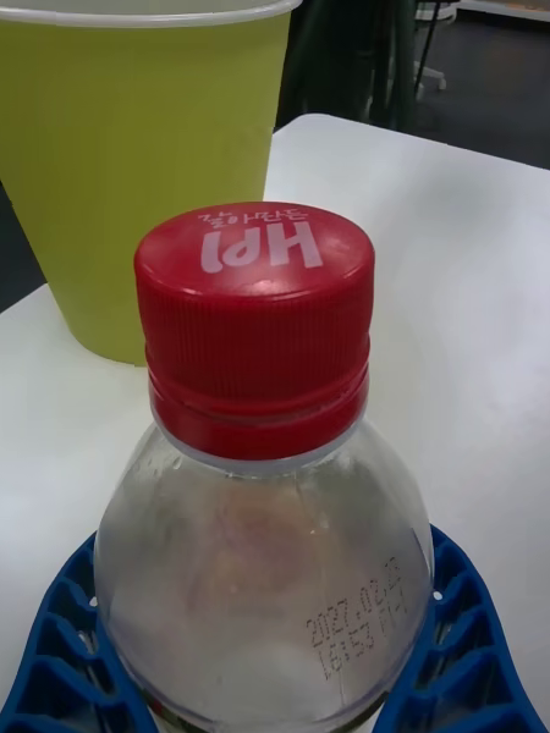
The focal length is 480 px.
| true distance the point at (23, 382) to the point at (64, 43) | 0.24 metres |
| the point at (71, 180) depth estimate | 0.25 metres |
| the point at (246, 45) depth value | 0.23 metres |
